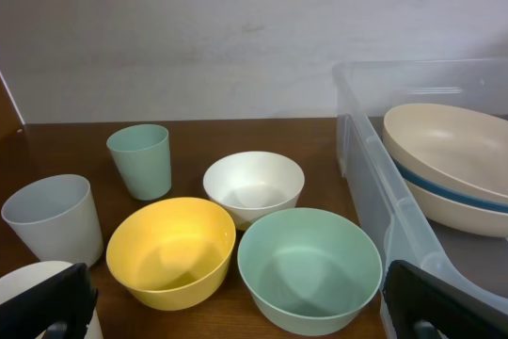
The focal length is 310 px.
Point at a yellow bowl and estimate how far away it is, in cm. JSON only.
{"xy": [171, 241], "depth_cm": 31.2}
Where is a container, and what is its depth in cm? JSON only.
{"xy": [493, 86], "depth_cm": 41.7}
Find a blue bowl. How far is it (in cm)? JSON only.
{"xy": [433, 187], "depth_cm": 29.5}
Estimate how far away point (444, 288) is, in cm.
7.2
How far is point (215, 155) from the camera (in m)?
0.510
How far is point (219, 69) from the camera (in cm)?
58.1
